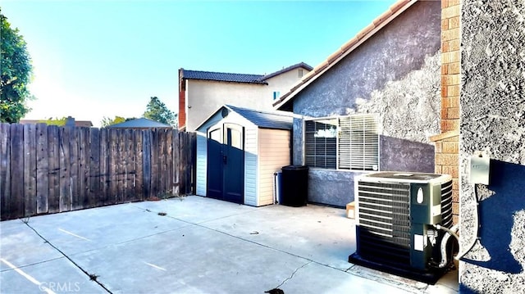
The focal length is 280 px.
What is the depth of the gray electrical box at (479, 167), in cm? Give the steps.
Edge pixels: (480, 153), (479, 184)
True size ≈ 22.3 cm
Size in the image = √((480 - 479)² + (184 - 153)²) = 31 px
Depth = focal length · true size / size in the image = 280 · 22.3 / 31 = 201.4 cm
